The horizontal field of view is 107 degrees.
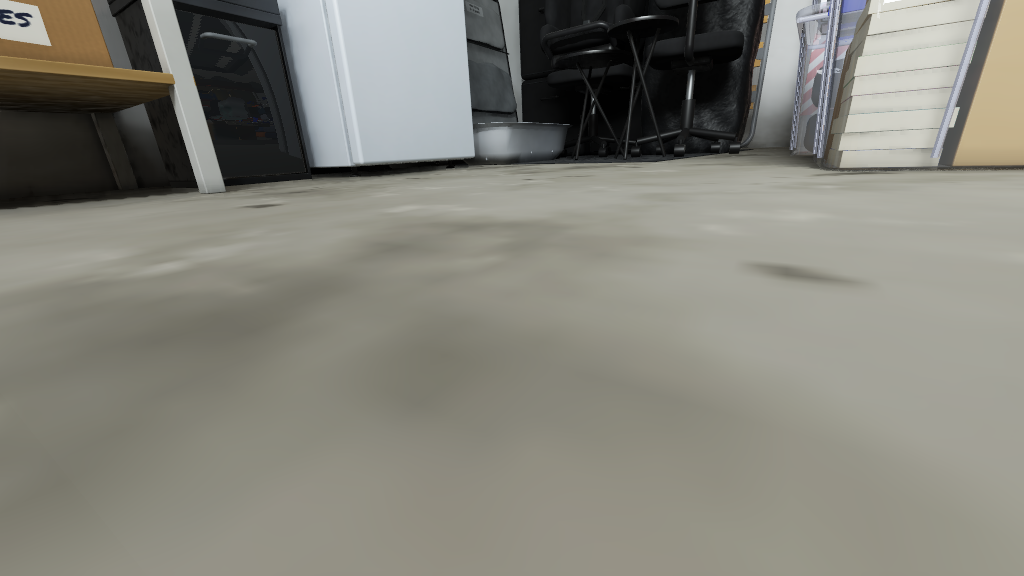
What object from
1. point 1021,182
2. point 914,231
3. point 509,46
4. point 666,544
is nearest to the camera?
point 666,544

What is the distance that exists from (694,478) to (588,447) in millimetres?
21

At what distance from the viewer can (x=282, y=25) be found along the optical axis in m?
1.264

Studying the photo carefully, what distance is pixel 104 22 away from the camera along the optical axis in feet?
3.794

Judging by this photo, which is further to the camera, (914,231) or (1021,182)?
(1021,182)

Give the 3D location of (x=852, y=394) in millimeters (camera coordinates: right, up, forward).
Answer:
(84, -26, 95)

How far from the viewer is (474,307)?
16.0cm

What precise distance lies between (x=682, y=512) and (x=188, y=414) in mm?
118

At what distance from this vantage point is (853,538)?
0.061 metres

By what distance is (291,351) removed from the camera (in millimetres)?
130

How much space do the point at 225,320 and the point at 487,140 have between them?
1735 millimetres

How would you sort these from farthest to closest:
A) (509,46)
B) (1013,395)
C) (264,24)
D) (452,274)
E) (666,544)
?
(509,46) → (264,24) → (452,274) → (1013,395) → (666,544)

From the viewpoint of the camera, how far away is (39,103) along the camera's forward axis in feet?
3.062

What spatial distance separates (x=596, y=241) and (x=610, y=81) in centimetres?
223.1

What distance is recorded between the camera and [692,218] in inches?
12.81

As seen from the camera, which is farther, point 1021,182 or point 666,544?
point 1021,182

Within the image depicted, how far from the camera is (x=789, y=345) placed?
11.9 cm

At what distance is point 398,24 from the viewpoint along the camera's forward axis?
1.294 m

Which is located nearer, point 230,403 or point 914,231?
point 230,403

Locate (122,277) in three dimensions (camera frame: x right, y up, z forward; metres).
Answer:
(-0.231, 0.006, 0.230)

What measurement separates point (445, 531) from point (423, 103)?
62.14 inches

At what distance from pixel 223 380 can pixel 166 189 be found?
4.622ft

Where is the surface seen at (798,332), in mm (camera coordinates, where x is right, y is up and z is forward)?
(94, -15, 127)
